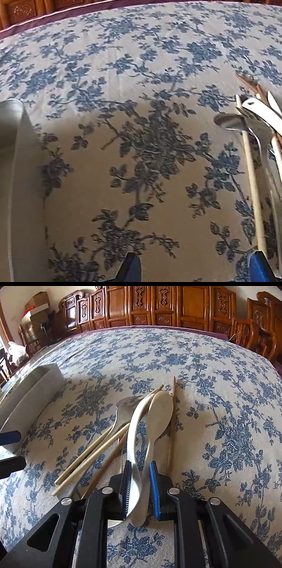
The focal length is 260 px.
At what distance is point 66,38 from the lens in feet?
1.464

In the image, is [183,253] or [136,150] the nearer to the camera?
[183,253]

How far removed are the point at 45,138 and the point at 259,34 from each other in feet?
1.270

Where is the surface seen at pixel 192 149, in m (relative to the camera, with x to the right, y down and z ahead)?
(0.044, 0.007, 0.223)

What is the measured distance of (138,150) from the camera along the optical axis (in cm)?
22.9

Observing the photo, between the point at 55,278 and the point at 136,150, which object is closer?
the point at 55,278

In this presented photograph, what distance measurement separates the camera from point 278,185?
0.617 ft

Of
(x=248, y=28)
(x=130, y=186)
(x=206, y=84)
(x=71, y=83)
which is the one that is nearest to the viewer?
(x=130, y=186)

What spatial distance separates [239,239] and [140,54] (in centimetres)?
28.5

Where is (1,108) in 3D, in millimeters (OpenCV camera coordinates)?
(-129, -35, 218)

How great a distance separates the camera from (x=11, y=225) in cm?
12.6

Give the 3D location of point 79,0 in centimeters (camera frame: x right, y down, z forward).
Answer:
(-30.4, -64.4, 106.1)

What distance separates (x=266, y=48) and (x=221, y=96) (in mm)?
174

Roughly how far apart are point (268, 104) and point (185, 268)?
0.610ft

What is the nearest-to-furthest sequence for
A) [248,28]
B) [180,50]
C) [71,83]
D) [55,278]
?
1. [55,278]
2. [71,83]
3. [180,50]
4. [248,28]

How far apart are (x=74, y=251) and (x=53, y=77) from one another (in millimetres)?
249

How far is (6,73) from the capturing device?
38.6cm

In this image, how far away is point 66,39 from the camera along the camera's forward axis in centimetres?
44.4

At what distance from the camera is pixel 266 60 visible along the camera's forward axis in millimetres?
338

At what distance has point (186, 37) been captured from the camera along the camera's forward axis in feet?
1.307

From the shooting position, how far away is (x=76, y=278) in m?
0.154

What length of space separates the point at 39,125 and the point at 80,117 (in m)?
0.048

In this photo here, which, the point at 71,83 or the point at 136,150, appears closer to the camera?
the point at 136,150
